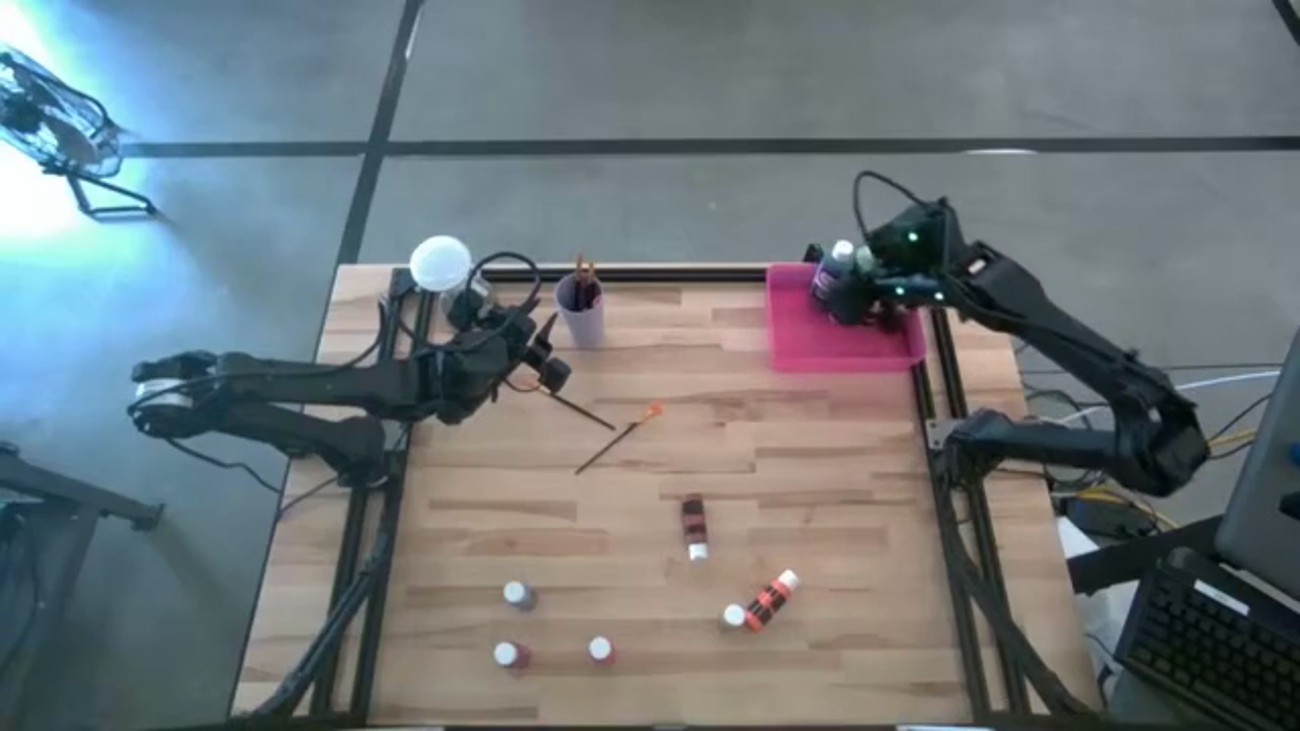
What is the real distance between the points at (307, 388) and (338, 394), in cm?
3.2
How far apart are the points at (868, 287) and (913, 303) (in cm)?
6.2
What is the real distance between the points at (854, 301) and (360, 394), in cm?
63.0
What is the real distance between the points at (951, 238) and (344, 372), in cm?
73.0
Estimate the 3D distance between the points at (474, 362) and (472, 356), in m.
0.008
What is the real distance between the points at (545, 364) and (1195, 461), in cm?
73.7
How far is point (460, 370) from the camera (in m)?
0.743
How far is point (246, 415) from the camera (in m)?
0.777
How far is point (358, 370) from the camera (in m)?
0.769
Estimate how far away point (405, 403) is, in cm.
77.2
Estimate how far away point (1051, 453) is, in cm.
79.8
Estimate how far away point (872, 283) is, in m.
0.900
